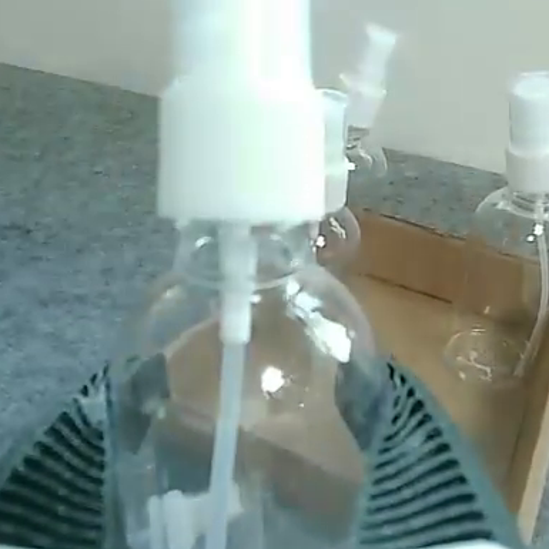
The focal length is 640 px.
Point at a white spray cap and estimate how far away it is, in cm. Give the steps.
Position in the image: (538, 141)
Edges: (538, 72), (538, 193)
Apparent span = 193 - 72 = 121 px
Actual span: about 4.4 cm
Depth = focal length * actual span / apparent span = 640 * 4.4 / 121 = 23.3 cm
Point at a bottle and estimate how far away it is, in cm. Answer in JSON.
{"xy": [525, 223], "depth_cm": 25.5}
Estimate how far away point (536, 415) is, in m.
0.255
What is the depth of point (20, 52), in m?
0.579
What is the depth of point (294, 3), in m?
0.089
